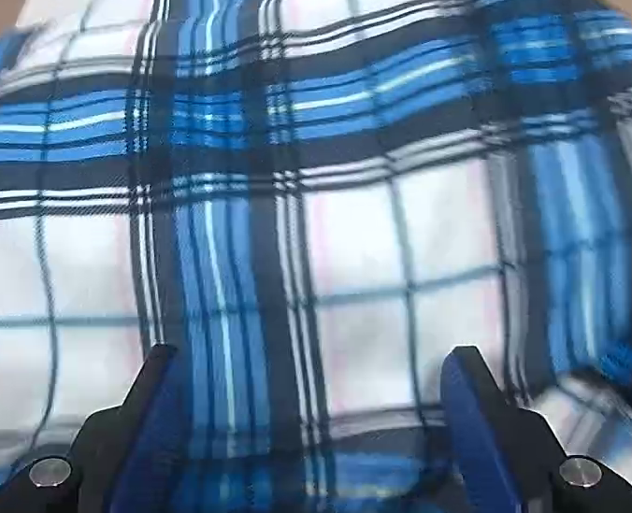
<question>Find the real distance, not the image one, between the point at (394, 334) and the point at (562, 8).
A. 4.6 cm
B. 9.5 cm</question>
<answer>B</answer>
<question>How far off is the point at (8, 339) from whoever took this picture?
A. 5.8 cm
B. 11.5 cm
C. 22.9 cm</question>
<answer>B</answer>
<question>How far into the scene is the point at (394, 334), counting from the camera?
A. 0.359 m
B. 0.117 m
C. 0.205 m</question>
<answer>B</answer>
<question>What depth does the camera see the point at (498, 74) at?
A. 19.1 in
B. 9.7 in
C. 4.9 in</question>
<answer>C</answer>
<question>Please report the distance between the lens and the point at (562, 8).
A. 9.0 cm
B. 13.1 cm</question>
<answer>B</answer>
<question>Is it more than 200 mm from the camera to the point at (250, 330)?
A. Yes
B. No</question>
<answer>B</answer>
